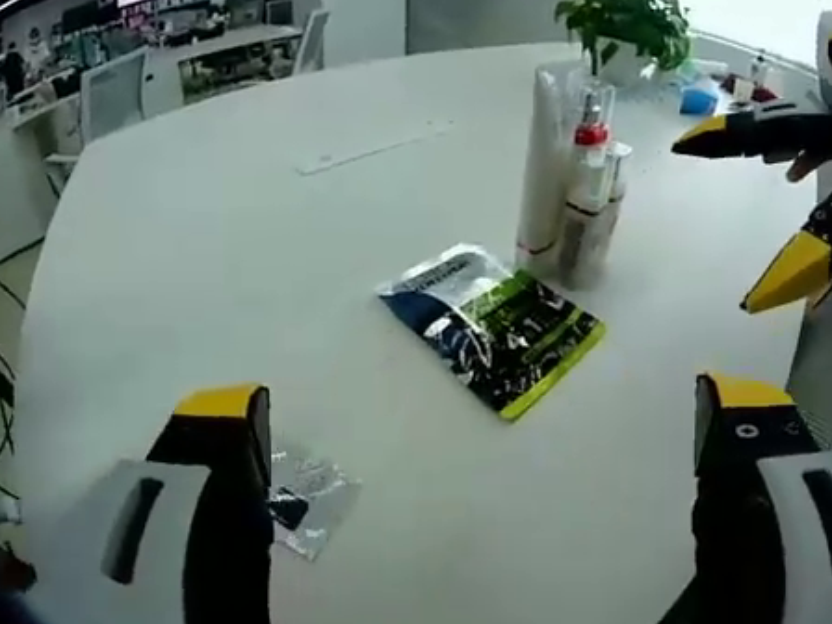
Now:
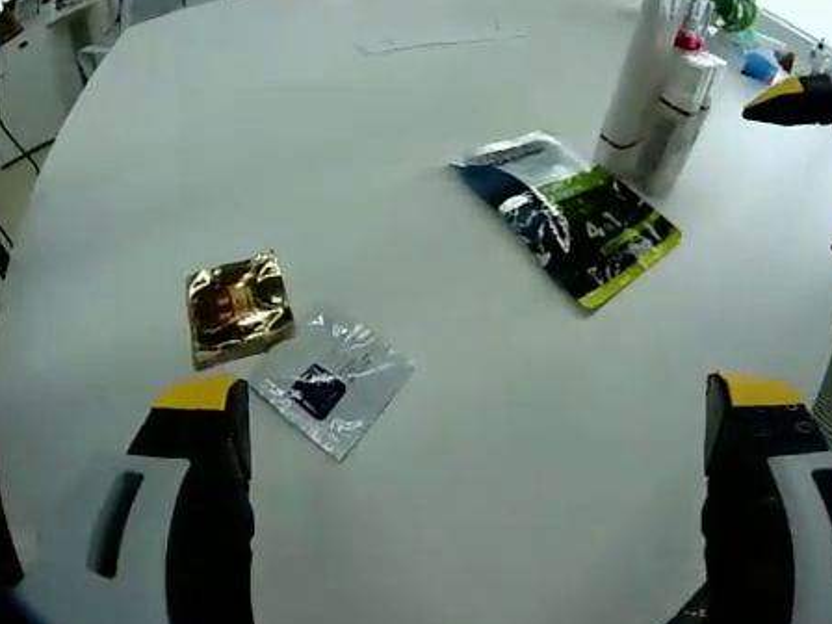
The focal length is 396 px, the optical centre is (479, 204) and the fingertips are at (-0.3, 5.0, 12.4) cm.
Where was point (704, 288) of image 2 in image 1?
[631, 375]
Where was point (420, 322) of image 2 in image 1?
[363, 448]
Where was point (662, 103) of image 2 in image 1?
[568, 206]
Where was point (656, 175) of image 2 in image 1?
[577, 271]
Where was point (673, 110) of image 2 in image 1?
[580, 212]
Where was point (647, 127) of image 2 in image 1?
[559, 229]
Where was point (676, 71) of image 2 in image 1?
[579, 173]
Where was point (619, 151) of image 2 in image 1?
[536, 255]
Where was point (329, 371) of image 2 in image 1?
[293, 492]
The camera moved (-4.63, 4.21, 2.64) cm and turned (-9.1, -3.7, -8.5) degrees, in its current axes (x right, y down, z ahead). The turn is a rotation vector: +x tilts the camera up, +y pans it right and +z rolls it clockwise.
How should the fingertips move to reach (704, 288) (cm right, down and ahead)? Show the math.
Same point in image 1: (631, 375)
Lens distortion: too large to triangulate
Depth by eye ≈ 24.2 cm
Right of the camera ≈ 15.9 cm
Down from the camera ≈ 6.0 cm
Offset = (right, down, depth) − fingertips = (15.9, 6.0, 24.2) − (-0.3, 5.0, 12.4) = (16.2, 1.0, 11.8) cm
Between the fingers? no
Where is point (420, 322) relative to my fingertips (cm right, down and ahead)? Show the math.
Same point in image 1: (363, 448)
Lens distortion: too large to triangulate
Depth by eye ≈ 20.1 cm
Right of the camera ≈ -3.1 cm
Down from the camera ≈ 6.2 cm
Offset = (right, down, depth) − fingertips = (-3.1, 6.2, 20.1) − (-0.3, 5.0, 12.4) = (-2.8, 1.2, 7.7) cm
Between the fingers? no
